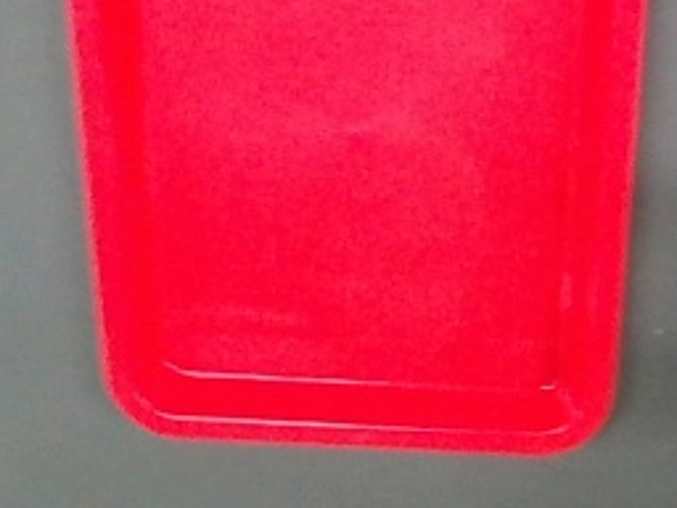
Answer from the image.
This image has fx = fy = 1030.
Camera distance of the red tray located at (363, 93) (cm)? 50.6 cm
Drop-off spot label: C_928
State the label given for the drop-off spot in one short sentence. The drop-off spot is labelled C_928.
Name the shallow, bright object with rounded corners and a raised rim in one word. Tray
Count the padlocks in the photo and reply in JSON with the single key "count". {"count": 0}
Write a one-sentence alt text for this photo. An empty red tray with rounded corners rests on a plain grey surface.
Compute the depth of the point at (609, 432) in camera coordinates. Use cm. 54.7 cm
